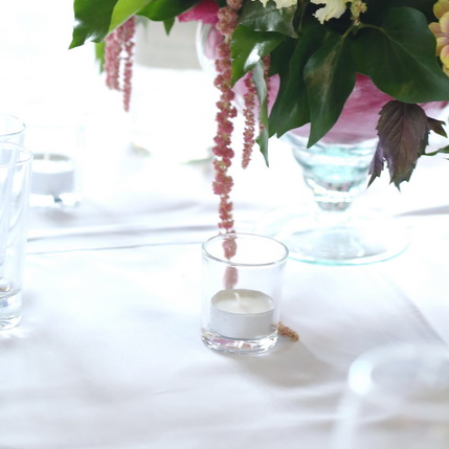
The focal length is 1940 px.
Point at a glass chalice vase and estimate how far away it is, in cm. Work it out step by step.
Position in the image: (340, 192)
Edges: (329, 264), (359, 75)
Size in pixels = sqrt((359 - 329)^2 + (264 - 75)^2) = 191 px
Actual size ≈ 11.6 cm
Depth = focal length * actual size / size in pixels = 1940 * 11.6 / 191 = 117.8 cm
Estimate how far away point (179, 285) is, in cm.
113.0
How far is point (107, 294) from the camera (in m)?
1.115
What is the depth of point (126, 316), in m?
1.092
